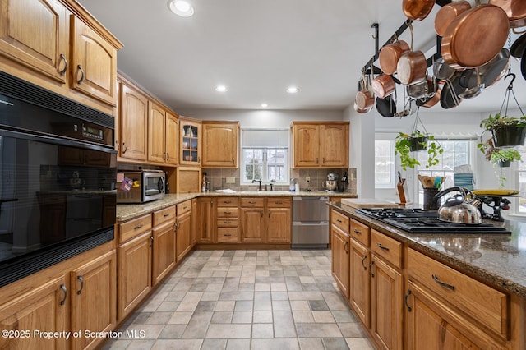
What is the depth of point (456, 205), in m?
1.367
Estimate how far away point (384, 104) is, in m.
2.215
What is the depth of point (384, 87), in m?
1.807
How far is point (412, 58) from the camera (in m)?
1.428
